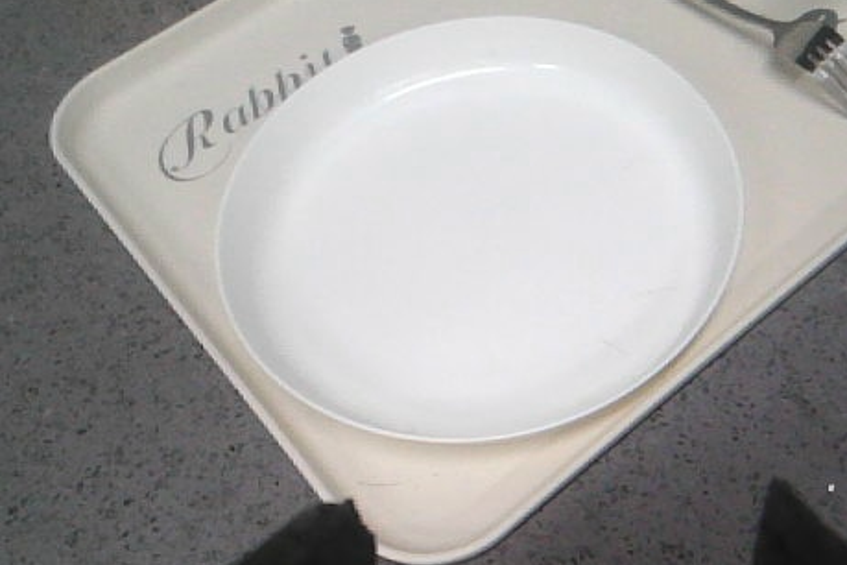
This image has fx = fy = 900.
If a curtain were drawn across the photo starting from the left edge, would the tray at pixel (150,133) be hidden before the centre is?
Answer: Yes
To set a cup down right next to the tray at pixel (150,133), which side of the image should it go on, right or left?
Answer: Left
